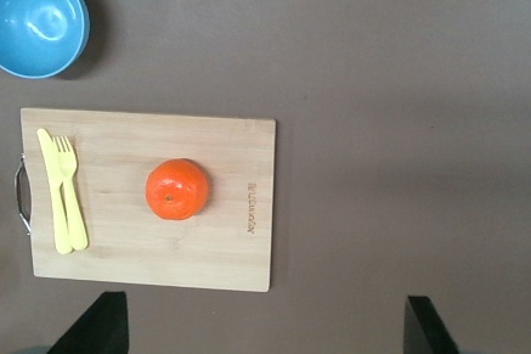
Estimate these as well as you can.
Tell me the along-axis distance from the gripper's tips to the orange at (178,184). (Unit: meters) It's 0.392 meters.
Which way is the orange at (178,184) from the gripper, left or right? The orange at (178,184)? left.
